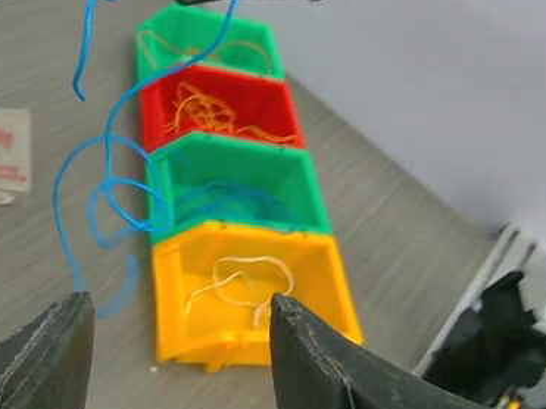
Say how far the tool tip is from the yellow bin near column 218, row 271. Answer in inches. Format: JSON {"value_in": 17.5}
